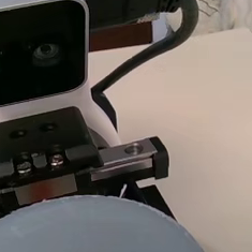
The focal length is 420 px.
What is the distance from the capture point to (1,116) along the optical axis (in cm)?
14.9

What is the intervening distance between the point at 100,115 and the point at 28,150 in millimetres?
42

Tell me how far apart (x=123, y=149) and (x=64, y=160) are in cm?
2.2

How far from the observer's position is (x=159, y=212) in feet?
0.28

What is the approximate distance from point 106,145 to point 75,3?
0.07 m

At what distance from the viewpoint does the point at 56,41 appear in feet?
0.40

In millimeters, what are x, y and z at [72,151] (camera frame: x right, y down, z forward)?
(-17, 8, 133)

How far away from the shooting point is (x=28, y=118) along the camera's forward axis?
0.489 ft

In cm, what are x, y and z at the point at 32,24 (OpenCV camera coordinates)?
(-2.4, -2.7, 11.2)

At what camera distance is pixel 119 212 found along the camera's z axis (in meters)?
0.08

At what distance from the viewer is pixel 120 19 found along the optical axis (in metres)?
0.15

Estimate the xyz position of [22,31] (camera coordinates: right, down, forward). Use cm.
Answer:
(-2.7, -2.5, 11.3)

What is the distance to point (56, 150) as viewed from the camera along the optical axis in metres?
0.13

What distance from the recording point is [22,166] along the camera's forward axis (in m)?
0.13

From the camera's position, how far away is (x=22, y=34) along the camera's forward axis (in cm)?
11.5
